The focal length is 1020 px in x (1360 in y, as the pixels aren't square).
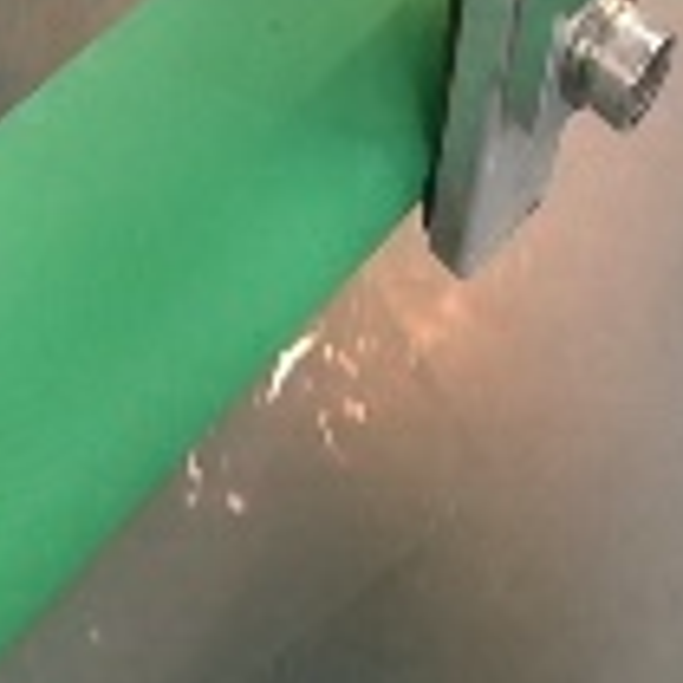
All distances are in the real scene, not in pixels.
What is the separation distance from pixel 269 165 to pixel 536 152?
37mm

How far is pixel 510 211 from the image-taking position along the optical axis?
14.6cm

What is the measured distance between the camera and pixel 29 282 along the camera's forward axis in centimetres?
11.8

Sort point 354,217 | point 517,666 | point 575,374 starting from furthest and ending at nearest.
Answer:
1. point 575,374
2. point 517,666
3. point 354,217

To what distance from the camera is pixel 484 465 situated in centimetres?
19.9

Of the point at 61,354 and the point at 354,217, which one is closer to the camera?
the point at 61,354

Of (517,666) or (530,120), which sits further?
(517,666)

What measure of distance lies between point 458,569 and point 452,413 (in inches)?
1.02

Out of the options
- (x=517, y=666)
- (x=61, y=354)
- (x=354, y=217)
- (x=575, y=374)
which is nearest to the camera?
(x=61, y=354)

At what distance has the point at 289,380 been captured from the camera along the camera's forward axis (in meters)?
0.21

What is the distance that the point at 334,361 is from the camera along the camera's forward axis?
0.21 metres

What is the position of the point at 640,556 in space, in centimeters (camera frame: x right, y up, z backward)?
(5.4, -2.9, -19.0)

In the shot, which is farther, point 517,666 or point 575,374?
point 575,374

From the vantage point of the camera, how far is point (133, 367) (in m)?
0.12

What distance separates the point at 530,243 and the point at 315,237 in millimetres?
101

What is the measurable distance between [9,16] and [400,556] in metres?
0.11

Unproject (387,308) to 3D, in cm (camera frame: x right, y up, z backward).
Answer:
(0.9, 0.5, -21.6)

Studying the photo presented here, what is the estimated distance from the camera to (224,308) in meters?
0.13

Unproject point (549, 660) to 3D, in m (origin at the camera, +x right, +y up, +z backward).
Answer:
(0.036, -0.041, -0.181)

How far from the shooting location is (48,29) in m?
0.21

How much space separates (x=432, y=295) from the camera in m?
0.22

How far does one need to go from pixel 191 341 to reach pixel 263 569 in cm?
7.0

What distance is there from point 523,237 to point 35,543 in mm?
136
